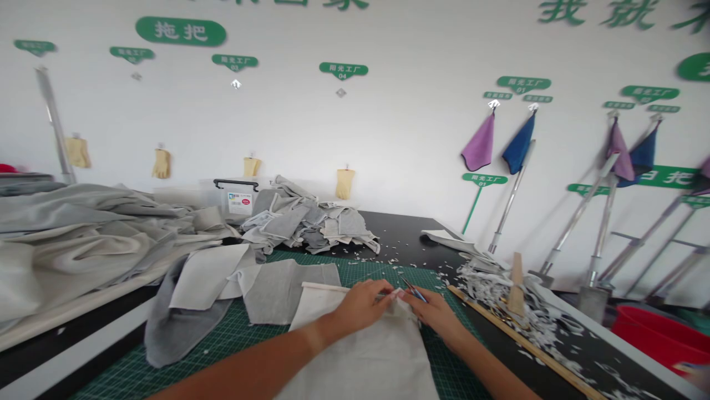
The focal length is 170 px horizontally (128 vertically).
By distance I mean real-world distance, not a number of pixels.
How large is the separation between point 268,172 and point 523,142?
1.868m

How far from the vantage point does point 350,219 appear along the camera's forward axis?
0.766m

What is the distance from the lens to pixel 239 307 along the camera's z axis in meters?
0.376

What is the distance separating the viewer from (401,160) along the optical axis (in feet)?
4.115

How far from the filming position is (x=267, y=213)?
0.759 meters

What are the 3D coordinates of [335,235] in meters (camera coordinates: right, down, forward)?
(-0.067, 0.206, 0.720)

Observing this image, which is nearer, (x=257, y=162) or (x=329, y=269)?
(x=329, y=269)

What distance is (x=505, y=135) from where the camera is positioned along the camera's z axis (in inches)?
45.59

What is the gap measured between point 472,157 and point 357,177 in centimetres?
83.7

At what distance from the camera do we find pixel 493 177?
4.300 ft

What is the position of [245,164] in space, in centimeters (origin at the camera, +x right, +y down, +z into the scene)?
(-87.6, -37.7, 141.0)

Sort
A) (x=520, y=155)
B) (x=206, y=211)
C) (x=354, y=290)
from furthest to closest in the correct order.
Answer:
(x=520, y=155) > (x=206, y=211) > (x=354, y=290)

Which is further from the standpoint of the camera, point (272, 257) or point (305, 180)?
point (305, 180)

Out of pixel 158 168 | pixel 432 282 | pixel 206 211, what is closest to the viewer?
pixel 432 282

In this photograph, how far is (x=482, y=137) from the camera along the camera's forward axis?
116.4 cm

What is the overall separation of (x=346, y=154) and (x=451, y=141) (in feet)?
2.462

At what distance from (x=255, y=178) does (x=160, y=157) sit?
3.438ft

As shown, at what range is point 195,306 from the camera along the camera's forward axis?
13.93 inches

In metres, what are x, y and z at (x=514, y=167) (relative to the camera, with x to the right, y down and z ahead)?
(1.173, -0.299, 1.223)

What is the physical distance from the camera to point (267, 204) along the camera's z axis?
0.763 metres

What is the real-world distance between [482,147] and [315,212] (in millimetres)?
1274

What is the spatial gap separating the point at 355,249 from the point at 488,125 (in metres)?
1.367

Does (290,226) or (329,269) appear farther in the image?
(290,226)
